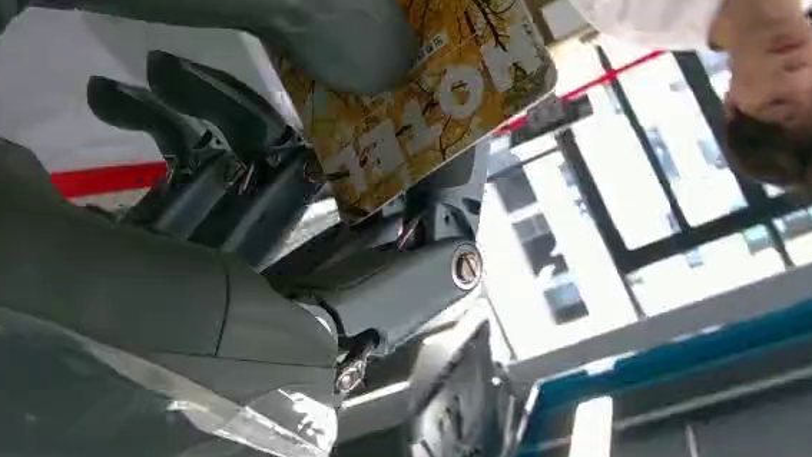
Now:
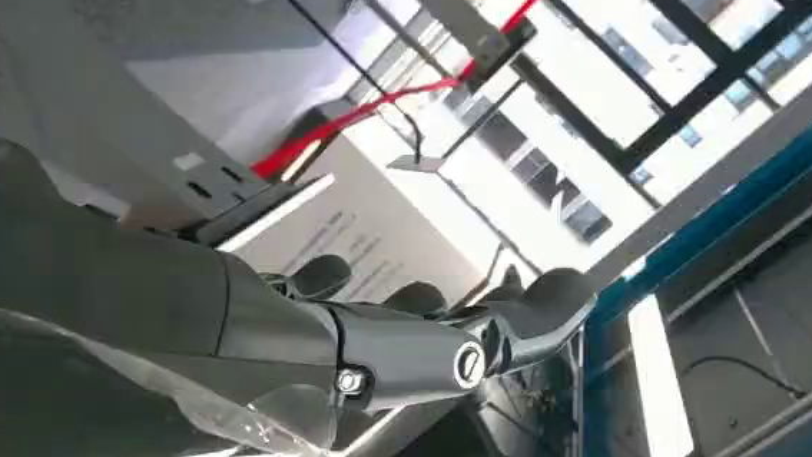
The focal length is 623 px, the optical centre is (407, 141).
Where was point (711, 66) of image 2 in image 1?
[740, 203]
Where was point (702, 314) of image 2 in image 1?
[651, 433]
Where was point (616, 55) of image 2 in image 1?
[653, 153]
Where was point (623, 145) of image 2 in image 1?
[629, 245]
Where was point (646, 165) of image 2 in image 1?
[643, 271]
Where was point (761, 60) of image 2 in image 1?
[789, 214]
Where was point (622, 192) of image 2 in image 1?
[612, 289]
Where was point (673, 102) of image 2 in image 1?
[692, 223]
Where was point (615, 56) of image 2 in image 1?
[651, 154]
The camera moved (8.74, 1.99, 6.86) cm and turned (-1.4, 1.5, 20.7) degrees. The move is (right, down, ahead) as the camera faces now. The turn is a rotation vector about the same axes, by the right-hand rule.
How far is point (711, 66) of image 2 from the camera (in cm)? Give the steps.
Same point in image 1: (740, 203)
Lens distortion: small
Without the rotation = (740, 203) rotated by (1.4, -1.5, -20.7) degrees = (717, 70)
Parallax in x = 717 − 711 = 6 px, too small to triangulate
Estimated depth ≈ 461.2 cm
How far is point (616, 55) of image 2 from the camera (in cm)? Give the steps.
Same point in image 1: (653, 153)
Lens distortion: small
Without the rotation = (653, 153) rotated by (1.4, -1.5, -20.7) degrees = (621, 54)
Parallax in x = 621 − 616 = 5 px, too small to triangulate
Estimated depth ≈ 479.4 cm
